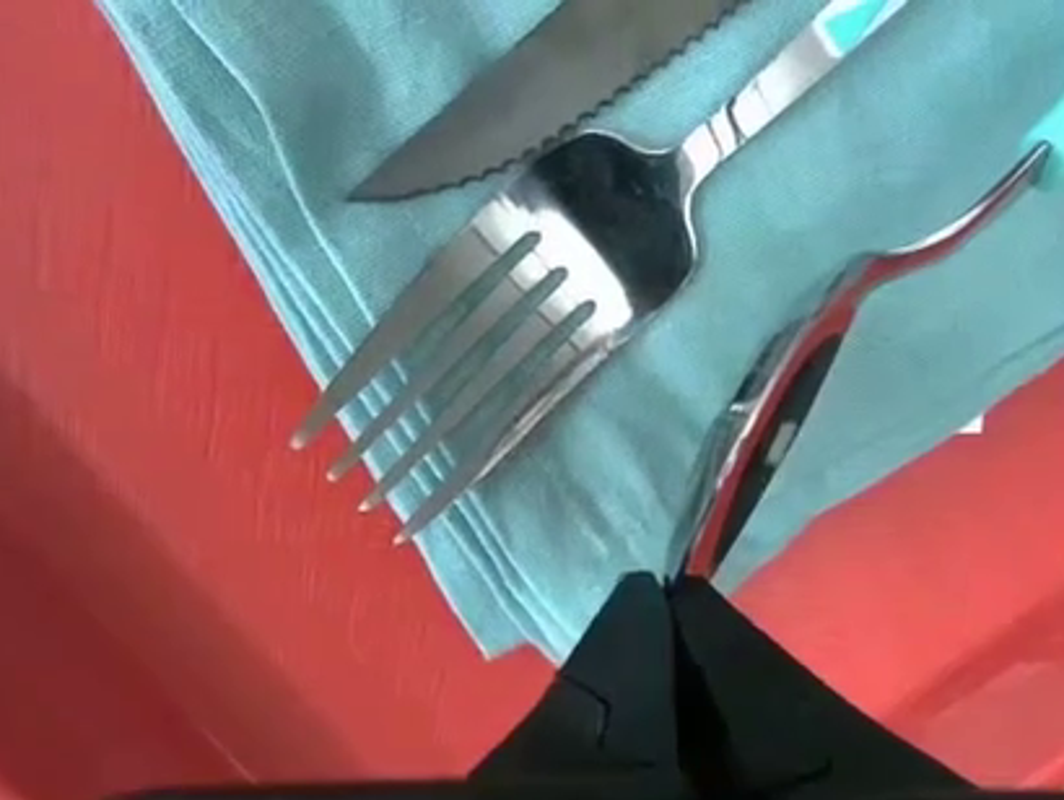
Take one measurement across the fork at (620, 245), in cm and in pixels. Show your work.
Real size ≈ 2.8 cm
Edges: (537, 158), (670, 297)
Size in pixels = √((670 - 537)² + (297 - 158)²) = 192 px
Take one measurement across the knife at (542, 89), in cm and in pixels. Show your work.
Real size ≈ 1.3 cm
Edges: (514, 50), (570, 128)
Size in pixels = √((570 - 514)² + (128 - 50)²) = 96 px
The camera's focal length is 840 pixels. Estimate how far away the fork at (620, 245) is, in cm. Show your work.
Depth = focal length · real size / size in pixels = 840 · 2.8 / 192 = 12.2 cm
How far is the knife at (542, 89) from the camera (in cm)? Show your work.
Depth = focal length · real size / size in pixels = 840 · 1.3 / 96 = 11.4 cm
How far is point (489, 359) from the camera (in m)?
0.124
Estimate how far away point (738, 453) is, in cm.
13.3
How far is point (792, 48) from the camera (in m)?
0.125
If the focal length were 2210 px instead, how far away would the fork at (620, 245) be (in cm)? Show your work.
Depth = focal length · real size / size in pixels = 2210 · 2.8 / 192 = 32.2 cm
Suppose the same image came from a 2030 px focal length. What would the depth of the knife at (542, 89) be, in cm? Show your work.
Depth = focal length · real size / size in pixels = 2030 · 1.3 / 96 = 27.5 cm
